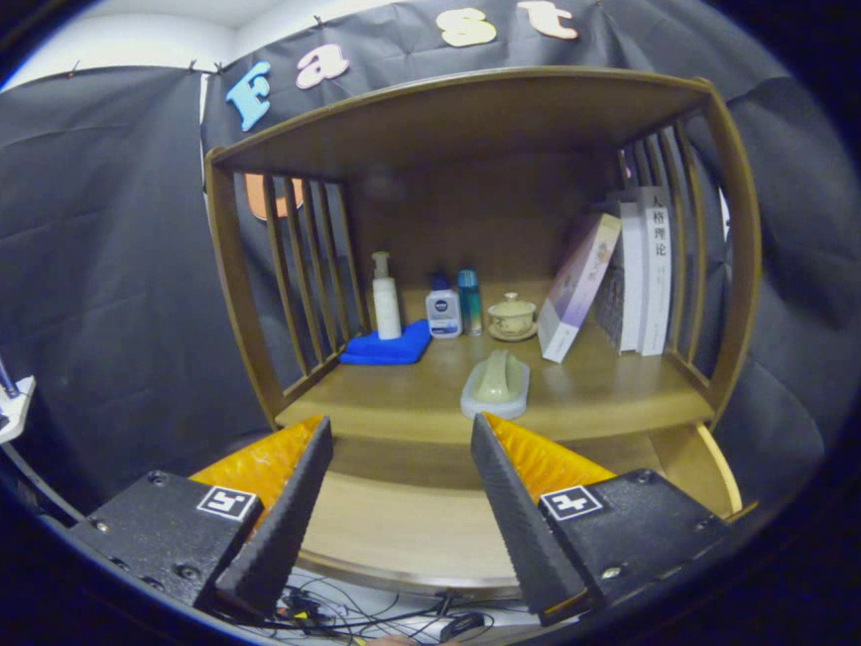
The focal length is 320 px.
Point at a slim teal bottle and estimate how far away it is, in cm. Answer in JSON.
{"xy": [469, 301], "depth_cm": 57.0}
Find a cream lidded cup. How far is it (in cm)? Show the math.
Position in the image: (512, 317)
Edges: (486, 318), (536, 315)
Span in pixels = √((536 − 486)² + (318 − 315)²) = 50 px
Real span ≈ 8.6 cm
Distance = focal length × real span ÷ span in pixels = 320 × 8.6 ÷ 50 = 55.0 cm
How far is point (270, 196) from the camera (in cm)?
40.8
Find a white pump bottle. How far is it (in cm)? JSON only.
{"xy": [386, 301], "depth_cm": 59.7}
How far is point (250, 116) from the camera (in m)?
0.949
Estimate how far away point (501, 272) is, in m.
0.574
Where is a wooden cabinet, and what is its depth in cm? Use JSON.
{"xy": [230, 259], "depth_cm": 32.8}
